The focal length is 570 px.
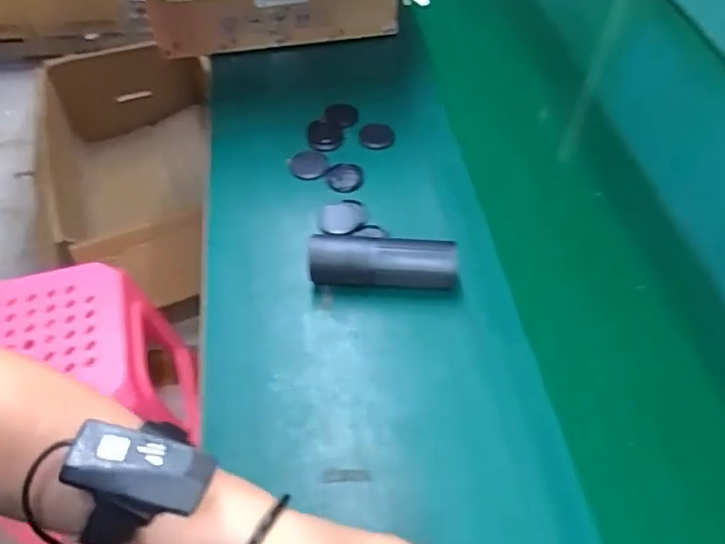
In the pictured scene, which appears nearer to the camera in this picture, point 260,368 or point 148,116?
point 260,368

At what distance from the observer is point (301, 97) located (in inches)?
34.72

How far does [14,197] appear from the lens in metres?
1.75

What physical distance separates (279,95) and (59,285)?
491mm

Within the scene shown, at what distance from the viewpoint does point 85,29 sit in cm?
209.1

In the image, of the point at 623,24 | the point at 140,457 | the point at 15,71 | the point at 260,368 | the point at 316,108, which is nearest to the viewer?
the point at 140,457

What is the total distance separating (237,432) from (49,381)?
254 millimetres

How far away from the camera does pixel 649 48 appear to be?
1163 mm

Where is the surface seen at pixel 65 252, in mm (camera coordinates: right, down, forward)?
(-582, -38, 1150)

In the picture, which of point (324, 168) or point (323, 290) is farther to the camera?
point (324, 168)

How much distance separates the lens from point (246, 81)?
3.059 ft

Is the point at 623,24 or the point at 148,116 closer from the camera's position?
the point at 623,24

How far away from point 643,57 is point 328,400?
102.4cm

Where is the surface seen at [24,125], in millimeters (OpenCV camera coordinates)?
(-1129, -490, 1959)

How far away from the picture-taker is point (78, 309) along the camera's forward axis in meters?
0.99

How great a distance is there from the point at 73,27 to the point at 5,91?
0.33 metres

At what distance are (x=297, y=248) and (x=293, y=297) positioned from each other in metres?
0.07

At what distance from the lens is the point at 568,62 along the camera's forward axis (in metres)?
1.12

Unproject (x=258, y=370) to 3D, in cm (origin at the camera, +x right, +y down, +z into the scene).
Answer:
(-10.9, 10.4, 61.0)

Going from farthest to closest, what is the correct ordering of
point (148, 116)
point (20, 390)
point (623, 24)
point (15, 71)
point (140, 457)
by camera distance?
point (15, 71) → point (148, 116) → point (623, 24) → point (20, 390) → point (140, 457)

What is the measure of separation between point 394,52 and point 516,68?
282mm

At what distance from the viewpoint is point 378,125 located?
81.7 centimetres

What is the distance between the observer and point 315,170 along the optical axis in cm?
77.8
